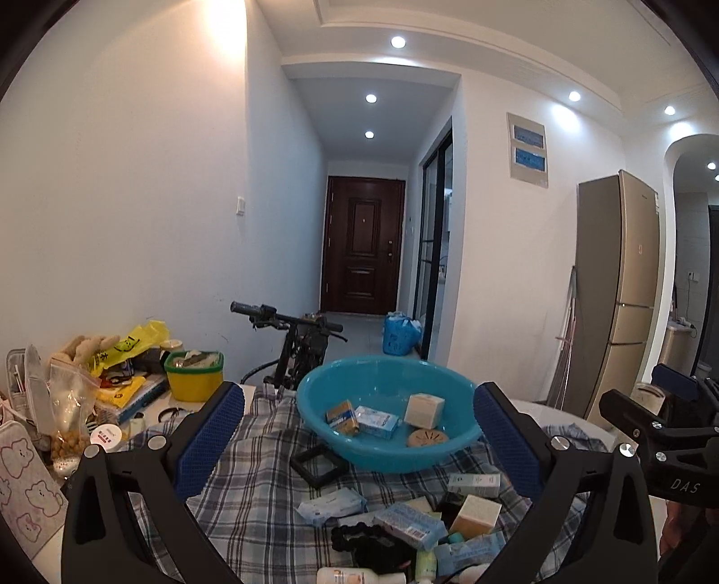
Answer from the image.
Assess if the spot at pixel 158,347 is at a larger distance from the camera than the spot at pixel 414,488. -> yes
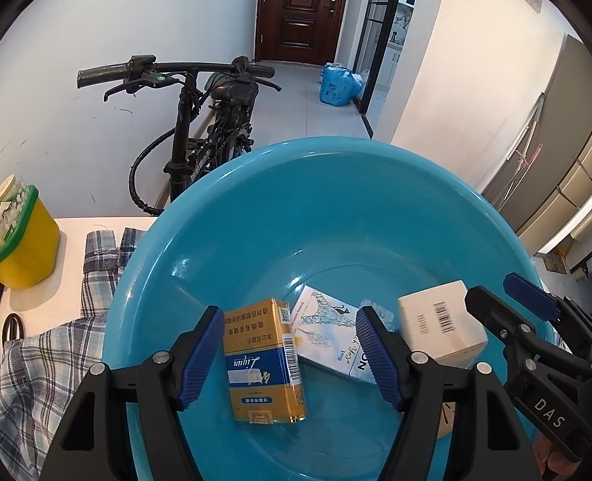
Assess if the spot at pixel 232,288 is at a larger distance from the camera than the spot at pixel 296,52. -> no
